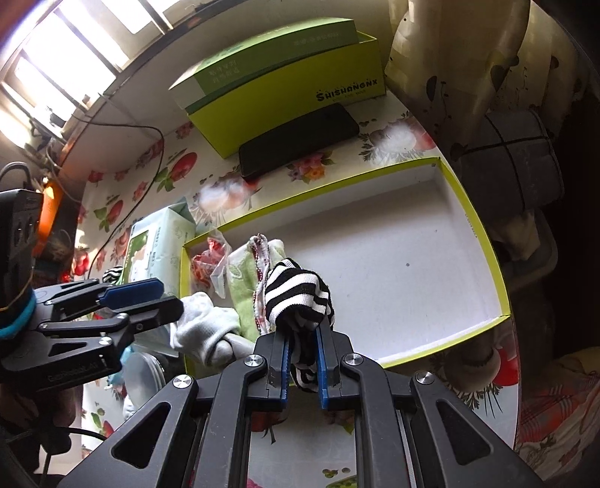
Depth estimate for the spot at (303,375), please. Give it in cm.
~11.1 centimeters
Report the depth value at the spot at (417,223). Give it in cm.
~18.9 centimeters
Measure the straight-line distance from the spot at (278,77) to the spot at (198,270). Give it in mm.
~247 millimeters
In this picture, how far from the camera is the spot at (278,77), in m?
~0.223 meters
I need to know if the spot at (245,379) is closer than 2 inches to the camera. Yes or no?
No
